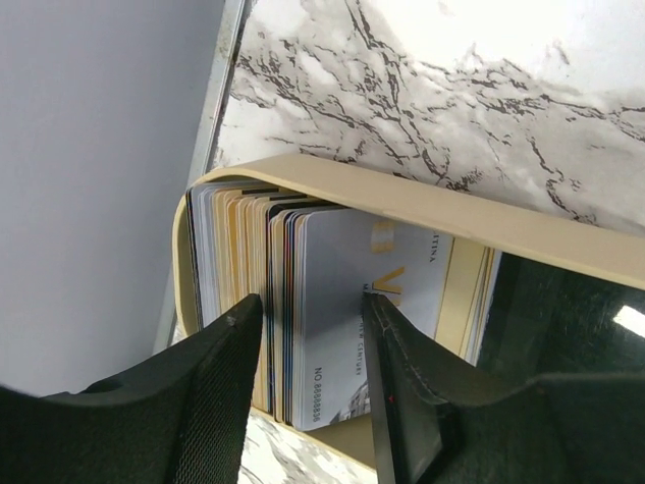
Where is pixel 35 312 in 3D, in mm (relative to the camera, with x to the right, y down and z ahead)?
(-143, 35, 222)

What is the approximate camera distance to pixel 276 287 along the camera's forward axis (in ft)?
0.475

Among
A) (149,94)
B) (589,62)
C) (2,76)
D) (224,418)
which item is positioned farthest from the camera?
(149,94)

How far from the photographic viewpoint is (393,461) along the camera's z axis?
79mm

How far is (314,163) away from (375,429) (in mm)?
92

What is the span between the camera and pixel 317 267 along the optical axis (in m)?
0.139

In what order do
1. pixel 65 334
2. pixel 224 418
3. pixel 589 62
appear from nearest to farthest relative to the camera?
1. pixel 224 418
2. pixel 589 62
3. pixel 65 334

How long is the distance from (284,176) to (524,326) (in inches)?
3.76

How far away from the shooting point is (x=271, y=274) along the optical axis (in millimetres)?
144

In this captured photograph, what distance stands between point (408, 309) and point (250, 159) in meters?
0.094

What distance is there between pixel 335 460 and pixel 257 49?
0.669ft

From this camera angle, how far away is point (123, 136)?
0.206 meters

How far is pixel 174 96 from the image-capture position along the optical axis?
0.214 m

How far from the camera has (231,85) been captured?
0.623 feet

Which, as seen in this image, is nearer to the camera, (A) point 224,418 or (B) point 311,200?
(A) point 224,418

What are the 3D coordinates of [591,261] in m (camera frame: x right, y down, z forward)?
(0.065, 0.005, 0.104)

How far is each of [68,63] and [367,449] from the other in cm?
18.4

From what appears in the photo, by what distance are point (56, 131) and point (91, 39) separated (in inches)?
1.53

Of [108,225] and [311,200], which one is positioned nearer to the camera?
[311,200]

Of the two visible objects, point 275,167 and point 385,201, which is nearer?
point 385,201

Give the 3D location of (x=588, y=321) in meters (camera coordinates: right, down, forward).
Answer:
(0.085, 0.025, 0.137)

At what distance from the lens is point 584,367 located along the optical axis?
0.466ft

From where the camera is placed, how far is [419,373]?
0.260ft
